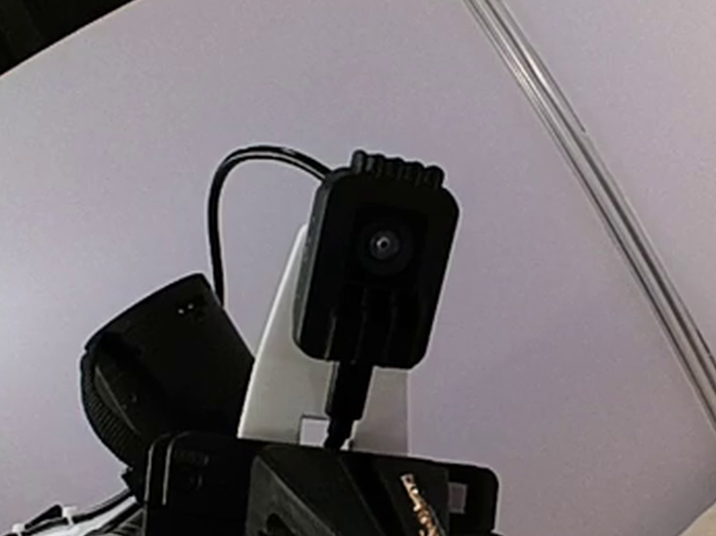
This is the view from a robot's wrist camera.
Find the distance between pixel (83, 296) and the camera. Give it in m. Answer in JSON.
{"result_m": 0.762}
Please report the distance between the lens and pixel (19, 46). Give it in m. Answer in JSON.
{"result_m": 2.852}
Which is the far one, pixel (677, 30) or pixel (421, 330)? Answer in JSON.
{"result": "pixel (677, 30)"}
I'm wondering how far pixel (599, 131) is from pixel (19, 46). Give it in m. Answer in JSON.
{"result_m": 2.846}
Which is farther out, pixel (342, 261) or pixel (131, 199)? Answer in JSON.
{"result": "pixel (131, 199)"}
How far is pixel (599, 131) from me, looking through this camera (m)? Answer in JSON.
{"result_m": 0.840}
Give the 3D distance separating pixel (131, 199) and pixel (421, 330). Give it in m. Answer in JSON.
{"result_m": 0.676}
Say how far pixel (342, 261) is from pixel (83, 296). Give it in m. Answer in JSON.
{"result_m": 0.667}
